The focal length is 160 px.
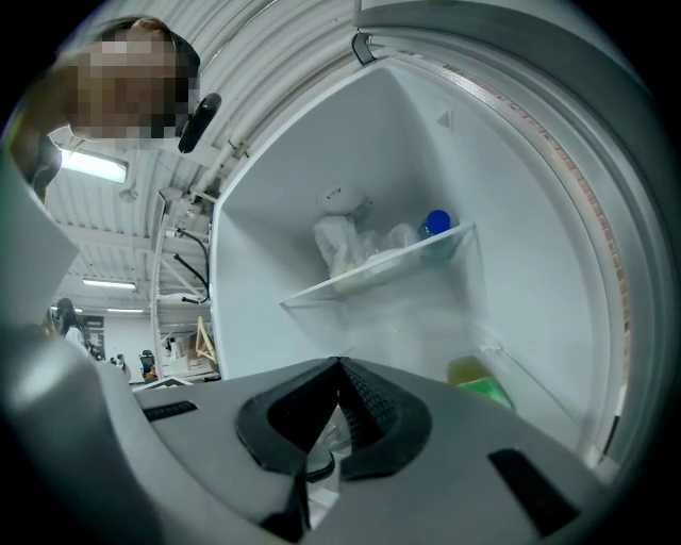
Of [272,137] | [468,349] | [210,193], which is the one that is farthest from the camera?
[210,193]

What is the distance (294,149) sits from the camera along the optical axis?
9.24 inches

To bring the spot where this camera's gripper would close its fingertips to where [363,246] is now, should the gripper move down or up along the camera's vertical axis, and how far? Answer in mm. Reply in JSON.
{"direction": "up", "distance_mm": 121}

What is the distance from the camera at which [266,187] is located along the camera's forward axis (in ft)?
0.972

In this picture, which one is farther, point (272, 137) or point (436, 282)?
point (436, 282)

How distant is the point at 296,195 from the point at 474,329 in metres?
0.563

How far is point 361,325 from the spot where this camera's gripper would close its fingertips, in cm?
46.0

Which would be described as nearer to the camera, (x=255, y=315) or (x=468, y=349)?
(x=255, y=315)

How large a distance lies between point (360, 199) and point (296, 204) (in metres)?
0.162

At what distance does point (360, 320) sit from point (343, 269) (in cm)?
22.7

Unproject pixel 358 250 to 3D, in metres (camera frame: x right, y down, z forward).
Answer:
(0.047, -0.061, 0.403)

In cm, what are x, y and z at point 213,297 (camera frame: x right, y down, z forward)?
(-23.4, 4.2, 25.2)

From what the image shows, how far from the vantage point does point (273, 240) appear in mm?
415

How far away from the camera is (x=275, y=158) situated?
24.0 cm

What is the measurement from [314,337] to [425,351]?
13.08 inches

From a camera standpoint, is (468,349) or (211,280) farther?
(468,349)

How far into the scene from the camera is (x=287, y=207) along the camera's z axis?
0.365 metres

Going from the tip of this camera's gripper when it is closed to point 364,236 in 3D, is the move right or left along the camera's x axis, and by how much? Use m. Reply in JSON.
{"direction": "right", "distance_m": 0.067}

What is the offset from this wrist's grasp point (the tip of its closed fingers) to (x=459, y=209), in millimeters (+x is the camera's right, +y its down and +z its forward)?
(198, -158, 105)

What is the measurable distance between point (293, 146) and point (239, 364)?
396 mm

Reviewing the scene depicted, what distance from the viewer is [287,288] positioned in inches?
15.94

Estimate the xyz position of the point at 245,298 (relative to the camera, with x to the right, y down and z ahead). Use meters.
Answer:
(-0.192, 0.048, 0.299)

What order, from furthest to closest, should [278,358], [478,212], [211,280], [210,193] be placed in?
[210,193], [278,358], [211,280], [478,212]

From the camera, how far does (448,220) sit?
233 mm

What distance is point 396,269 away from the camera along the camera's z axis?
0.362 meters

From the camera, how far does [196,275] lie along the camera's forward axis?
0.523 metres

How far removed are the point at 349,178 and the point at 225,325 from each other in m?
0.388
